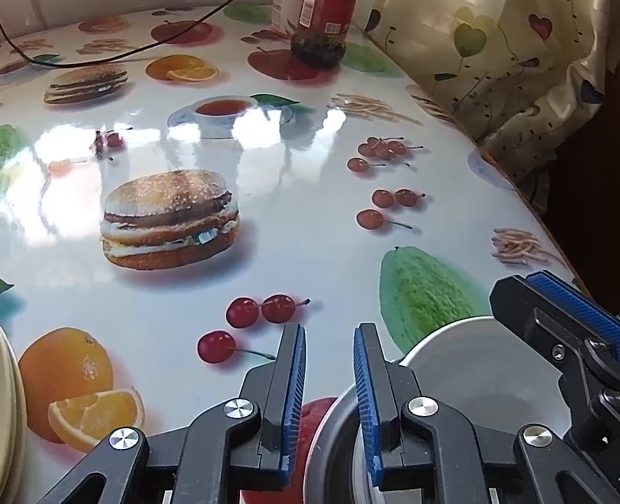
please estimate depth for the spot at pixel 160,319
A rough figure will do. 20 cm
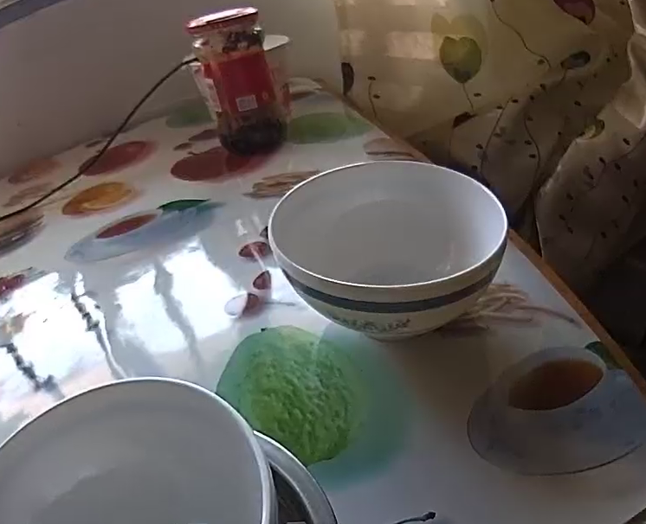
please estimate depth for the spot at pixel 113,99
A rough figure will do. 64 cm
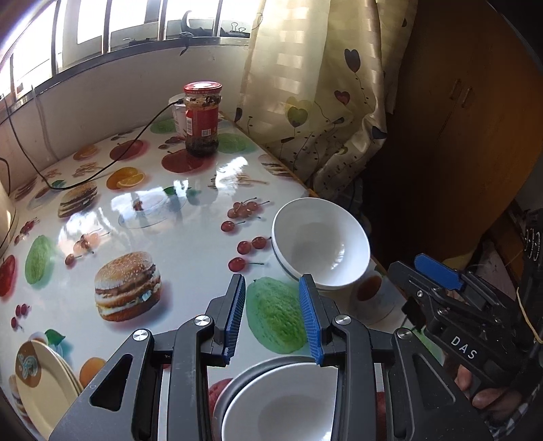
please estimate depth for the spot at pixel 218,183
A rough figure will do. 32 cm
